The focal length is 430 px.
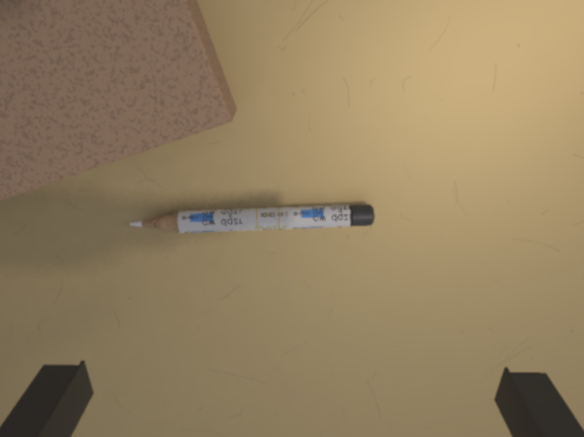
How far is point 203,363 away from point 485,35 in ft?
0.710

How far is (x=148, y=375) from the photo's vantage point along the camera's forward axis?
0.801 feet

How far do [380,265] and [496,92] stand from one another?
0.099 meters

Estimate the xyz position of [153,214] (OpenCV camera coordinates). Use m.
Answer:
(-0.067, -0.002, 0.208)

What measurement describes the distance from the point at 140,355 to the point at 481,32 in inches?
9.18

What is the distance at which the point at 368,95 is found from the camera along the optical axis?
0.192 meters

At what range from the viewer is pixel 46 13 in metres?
0.143

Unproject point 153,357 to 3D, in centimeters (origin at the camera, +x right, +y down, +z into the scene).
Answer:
(-7.7, 7.7, 24.0)

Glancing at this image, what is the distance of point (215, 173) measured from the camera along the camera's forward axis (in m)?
0.202

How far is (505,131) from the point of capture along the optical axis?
0.202 metres

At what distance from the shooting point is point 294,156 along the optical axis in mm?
201

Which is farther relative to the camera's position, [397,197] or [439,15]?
[397,197]

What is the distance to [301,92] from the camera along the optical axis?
19.0 centimetres

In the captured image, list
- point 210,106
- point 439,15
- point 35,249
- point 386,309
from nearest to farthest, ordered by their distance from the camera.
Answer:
point 210,106
point 439,15
point 35,249
point 386,309

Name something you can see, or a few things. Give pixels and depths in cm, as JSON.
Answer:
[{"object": "pen", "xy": [263, 219], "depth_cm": 20.1}, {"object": "box", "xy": [96, 83], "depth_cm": 15.2}]

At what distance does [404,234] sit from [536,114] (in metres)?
0.082

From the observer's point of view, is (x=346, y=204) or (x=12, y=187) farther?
(x=346, y=204)

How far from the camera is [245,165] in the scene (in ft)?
0.660
